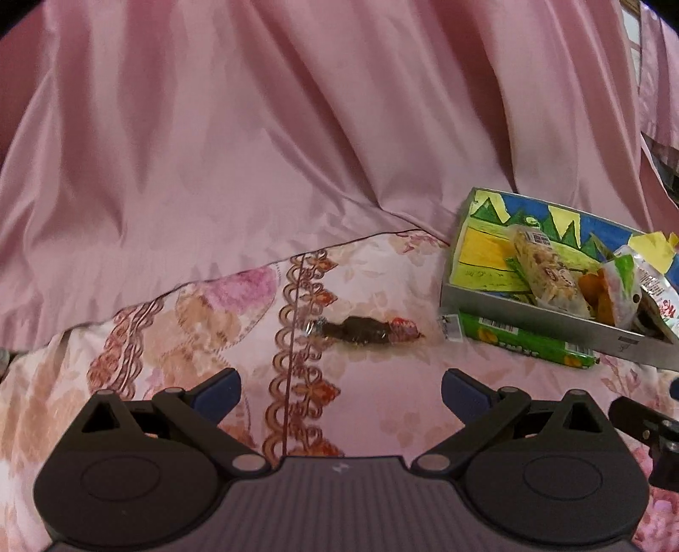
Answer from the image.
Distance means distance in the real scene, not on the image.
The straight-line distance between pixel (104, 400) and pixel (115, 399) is 4 millimetres.
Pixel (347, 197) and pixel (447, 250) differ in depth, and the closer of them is pixel (447, 250).
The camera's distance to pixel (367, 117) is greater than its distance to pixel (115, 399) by 276 millimetres.
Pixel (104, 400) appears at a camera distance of 72 millimetres.
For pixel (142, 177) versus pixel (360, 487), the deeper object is pixel (142, 177).
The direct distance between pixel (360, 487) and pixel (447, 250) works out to 337 millimetres.
